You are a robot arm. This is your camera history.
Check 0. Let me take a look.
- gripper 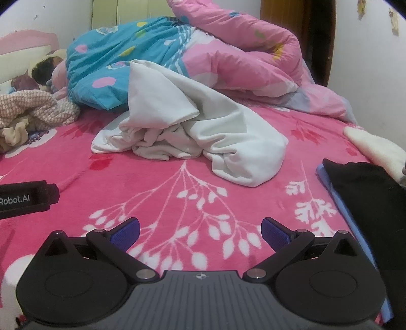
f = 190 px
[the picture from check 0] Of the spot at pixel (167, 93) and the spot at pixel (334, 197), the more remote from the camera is the spot at pixel (167, 93).
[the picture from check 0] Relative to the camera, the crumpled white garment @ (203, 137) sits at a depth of 29.6 cm.
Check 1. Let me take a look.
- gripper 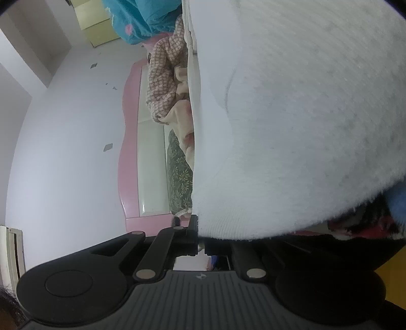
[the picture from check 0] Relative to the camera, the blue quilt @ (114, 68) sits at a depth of 44.8 cm.
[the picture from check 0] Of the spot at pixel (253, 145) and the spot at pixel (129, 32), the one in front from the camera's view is the spot at pixel (253, 145).
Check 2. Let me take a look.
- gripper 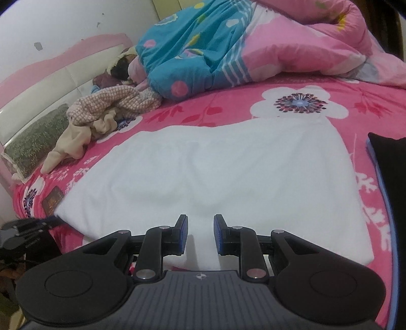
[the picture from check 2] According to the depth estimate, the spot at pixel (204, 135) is 35.5 cm from the camera.
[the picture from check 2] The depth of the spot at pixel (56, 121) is 69.1 cm.
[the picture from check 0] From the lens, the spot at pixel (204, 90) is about 29.7 cm away.
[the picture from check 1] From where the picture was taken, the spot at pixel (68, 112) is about 141.0 cm away.
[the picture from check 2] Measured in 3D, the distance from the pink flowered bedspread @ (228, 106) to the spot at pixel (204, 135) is 17.7 cm.
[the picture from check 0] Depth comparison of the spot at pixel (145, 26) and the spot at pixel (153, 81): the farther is the spot at pixel (145, 26).
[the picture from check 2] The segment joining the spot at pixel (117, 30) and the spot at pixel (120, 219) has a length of 182.7 cm.
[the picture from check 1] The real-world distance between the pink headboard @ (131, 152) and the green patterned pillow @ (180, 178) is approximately 57.6 cm.
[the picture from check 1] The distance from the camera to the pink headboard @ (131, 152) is 117.7 cm.
